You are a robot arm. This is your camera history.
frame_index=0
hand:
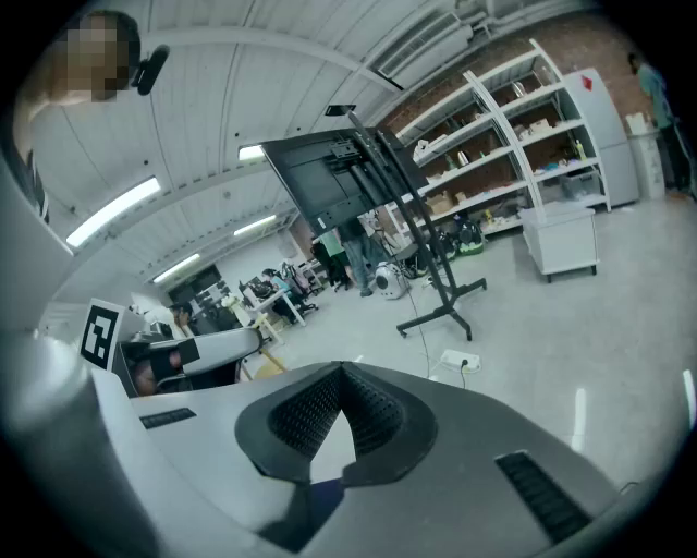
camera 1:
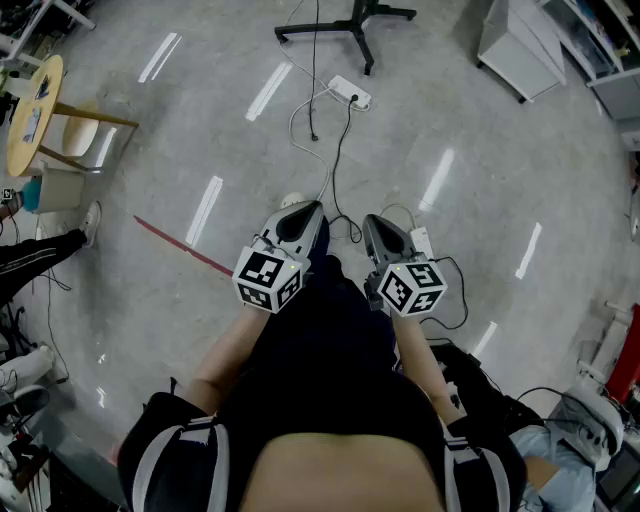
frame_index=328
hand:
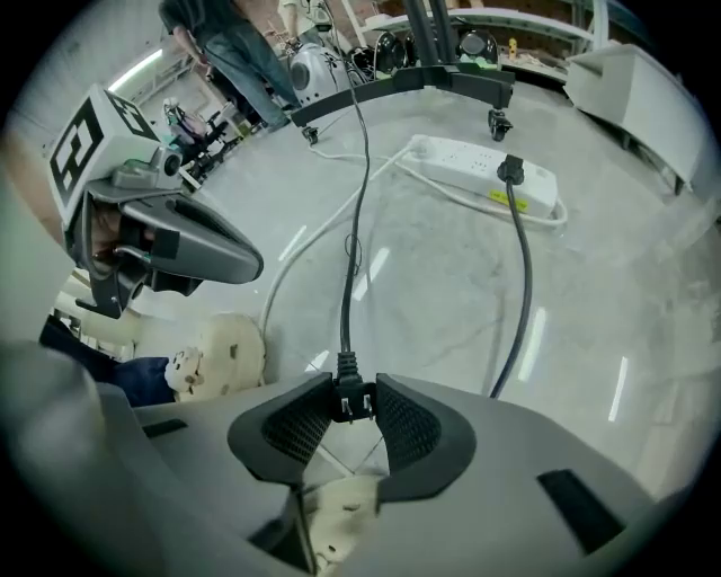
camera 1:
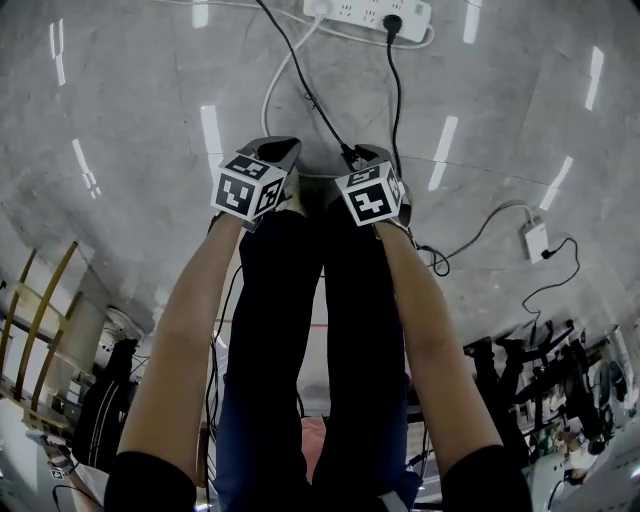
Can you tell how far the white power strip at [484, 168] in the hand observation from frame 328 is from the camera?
16 centimetres

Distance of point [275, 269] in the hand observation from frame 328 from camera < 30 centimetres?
yes

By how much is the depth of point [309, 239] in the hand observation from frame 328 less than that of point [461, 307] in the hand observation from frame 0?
96 centimetres

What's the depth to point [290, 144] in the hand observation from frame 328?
56 centimetres

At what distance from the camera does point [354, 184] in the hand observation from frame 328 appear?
27 centimetres

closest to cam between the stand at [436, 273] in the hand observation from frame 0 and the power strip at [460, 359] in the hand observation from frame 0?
the power strip

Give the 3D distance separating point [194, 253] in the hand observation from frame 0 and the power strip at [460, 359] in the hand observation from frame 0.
554 centimetres

